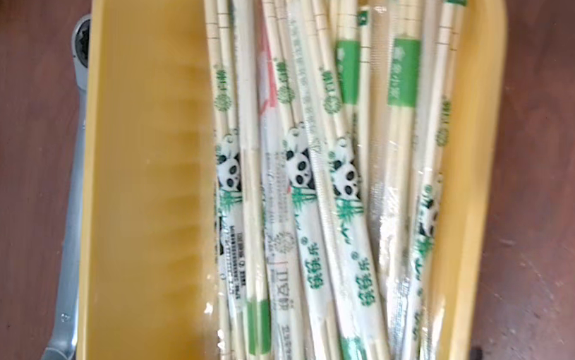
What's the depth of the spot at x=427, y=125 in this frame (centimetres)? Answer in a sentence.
The depth of the spot at x=427, y=125 is 19.3 centimetres.
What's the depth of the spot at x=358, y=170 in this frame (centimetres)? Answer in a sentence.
The depth of the spot at x=358, y=170 is 21.6 centimetres.
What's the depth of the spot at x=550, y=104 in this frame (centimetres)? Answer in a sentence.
The depth of the spot at x=550, y=104 is 17.6 centimetres.
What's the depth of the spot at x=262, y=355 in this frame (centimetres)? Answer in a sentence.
The depth of the spot at x=262, y=355 is 25.4 centimetres.
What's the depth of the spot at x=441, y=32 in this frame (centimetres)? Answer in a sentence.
The depth of the spot at x=441, y=32 is 18.2 centimetres.
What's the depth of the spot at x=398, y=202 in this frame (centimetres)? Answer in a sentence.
The depth of the spot at x=398, y=202 is 20.4 centimetres.
